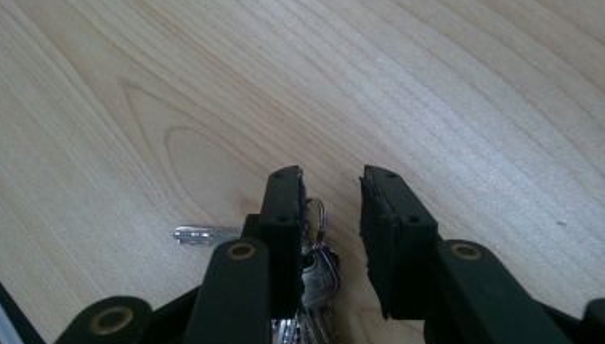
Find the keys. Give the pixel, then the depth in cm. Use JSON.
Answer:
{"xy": [321, 280], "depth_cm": 10.6}

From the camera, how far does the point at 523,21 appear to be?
0.12m

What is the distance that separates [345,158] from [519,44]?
7.0 centimetres

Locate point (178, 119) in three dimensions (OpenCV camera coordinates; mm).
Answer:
(-49, -21, 139)

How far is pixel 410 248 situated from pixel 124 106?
12.7 cm

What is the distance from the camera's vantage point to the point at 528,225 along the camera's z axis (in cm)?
11.3

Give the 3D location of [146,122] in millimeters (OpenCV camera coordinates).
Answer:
(-63, -20, 141)

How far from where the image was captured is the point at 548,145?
114 millimetres

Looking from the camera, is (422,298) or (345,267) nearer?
(422,298)

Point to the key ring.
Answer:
(318,214)

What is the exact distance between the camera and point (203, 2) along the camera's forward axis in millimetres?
141

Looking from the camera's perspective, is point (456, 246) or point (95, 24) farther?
point (95, 24)

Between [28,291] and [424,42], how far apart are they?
0.19m

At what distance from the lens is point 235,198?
13.2 centimetres

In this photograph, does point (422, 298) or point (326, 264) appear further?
point (326, 264)

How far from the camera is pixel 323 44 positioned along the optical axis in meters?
0.13

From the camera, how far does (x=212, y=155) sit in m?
0.14

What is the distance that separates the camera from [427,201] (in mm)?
119
